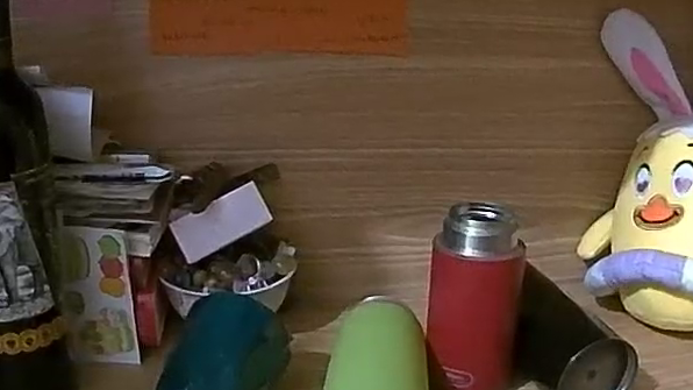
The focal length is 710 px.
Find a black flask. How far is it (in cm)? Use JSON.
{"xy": [572, 338], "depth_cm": 43.9}
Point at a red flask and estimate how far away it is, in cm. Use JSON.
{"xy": [473, 303], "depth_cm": 44.5}
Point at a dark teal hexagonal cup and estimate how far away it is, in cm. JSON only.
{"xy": [223, 373], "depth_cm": 40.0}
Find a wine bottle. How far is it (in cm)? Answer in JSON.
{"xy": [2, 204], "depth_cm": 37.8}
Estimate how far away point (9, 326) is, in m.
0.399
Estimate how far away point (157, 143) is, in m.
0.576
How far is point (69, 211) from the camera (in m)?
0.459
